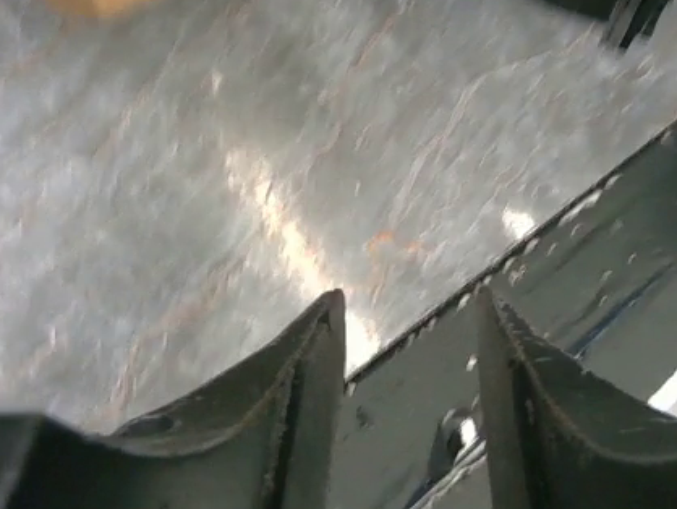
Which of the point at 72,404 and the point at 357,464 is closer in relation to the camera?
the point at 72,404

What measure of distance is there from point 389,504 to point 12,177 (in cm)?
18.8

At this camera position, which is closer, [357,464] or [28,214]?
[28,214]

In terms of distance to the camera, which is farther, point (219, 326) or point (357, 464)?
point (357, 464)

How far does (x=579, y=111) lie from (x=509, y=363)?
9.18 inches

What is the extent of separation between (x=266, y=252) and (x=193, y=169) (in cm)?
4.0

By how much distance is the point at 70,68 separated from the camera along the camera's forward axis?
0.710 ft

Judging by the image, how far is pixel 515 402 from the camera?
0.290 ft

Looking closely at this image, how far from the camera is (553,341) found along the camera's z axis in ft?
0.969

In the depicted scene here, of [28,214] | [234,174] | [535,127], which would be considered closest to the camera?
[28,214]

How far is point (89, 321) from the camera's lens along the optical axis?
22.5 cm

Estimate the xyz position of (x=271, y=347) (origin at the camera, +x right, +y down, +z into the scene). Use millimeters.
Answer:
(-11, 16, 110)

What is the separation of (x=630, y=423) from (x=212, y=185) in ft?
0.618

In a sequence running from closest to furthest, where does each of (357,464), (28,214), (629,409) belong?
(629,409), (28,214), (357,464)

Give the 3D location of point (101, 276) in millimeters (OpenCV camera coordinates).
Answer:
(-79, 7, 225)

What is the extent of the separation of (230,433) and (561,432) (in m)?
0.036

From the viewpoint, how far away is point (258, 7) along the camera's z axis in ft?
0.775

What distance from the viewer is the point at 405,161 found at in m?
0.263

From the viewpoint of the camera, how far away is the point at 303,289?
0.823 feet

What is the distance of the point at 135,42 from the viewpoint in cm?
22.3

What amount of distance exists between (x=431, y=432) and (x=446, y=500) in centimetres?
3.1

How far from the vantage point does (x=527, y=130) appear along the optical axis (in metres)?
0.284

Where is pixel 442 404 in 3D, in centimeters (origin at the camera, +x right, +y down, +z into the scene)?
(4.6, 6.5, 27.6)
